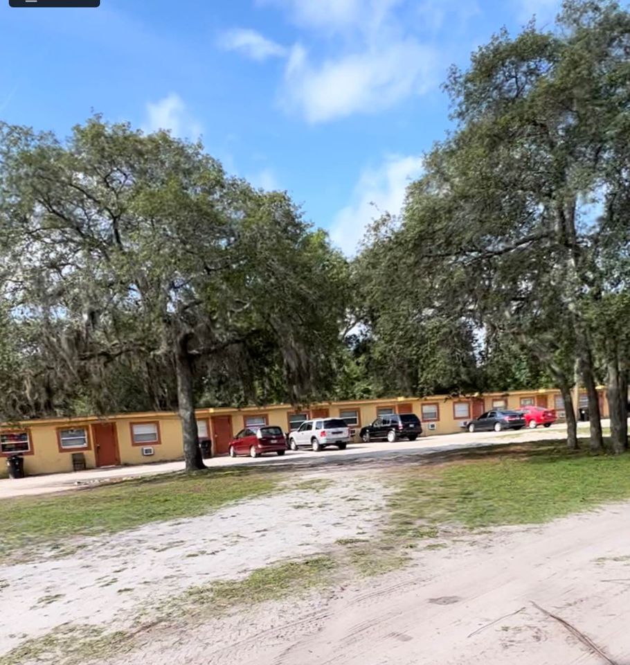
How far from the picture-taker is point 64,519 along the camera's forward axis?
12.1 m

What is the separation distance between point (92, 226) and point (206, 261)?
13.7 feet

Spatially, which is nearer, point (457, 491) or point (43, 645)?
point (43, 645)

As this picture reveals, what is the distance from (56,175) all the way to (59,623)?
49.4 feet

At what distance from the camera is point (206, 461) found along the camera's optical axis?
3086 centimetres

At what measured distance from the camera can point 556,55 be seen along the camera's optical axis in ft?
49.8

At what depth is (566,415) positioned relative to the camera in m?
20.2

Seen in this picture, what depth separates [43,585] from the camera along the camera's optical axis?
6.77 meters

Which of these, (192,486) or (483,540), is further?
(192,486)

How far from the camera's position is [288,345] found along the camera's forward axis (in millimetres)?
19109

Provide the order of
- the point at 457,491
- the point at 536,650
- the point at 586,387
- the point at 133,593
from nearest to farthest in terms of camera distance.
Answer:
1. the point at 536,650
2. the point at 133,593
3. the point at 457,491
4. the point at 586,387

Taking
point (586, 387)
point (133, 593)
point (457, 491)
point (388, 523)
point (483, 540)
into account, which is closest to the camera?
point (133, 593)

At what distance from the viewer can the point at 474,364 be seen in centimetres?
1956

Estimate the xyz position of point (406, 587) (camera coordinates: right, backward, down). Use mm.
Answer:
(800, -5770, 2242)

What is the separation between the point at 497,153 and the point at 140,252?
29.4 feet

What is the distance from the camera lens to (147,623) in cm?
518

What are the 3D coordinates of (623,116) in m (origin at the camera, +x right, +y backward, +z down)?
(6.16, -13.11, -4.31)

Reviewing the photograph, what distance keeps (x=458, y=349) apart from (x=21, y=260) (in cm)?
1235

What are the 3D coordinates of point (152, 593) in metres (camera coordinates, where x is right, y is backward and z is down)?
(-1.49, -6.04, 2.40)

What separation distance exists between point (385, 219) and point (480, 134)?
3.18 meters

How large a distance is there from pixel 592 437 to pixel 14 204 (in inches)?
671

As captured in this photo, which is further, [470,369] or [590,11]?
[470,369]

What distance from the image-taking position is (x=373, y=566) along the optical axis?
6.61 metres
